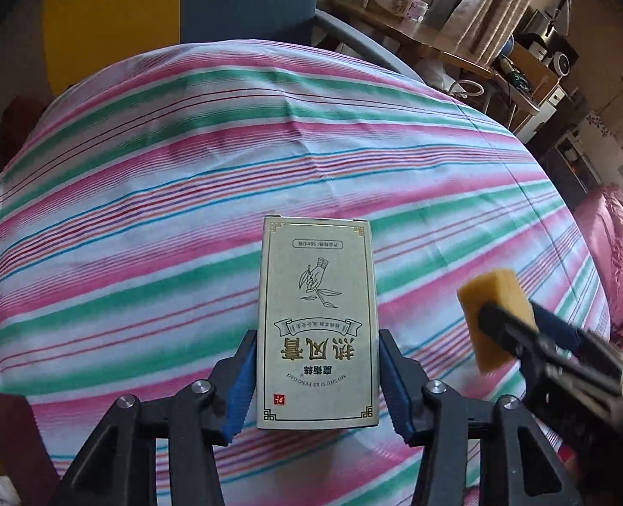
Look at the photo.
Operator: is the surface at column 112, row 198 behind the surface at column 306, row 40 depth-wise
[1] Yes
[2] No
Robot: 2
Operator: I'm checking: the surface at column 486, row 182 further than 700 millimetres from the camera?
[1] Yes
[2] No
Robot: 2
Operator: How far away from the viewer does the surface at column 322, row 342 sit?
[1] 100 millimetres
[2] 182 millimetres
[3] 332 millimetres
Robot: 1
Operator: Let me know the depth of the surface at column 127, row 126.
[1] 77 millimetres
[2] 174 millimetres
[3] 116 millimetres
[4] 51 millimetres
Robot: 2
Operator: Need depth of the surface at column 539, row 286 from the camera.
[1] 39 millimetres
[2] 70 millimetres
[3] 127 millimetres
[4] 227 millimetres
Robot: 4
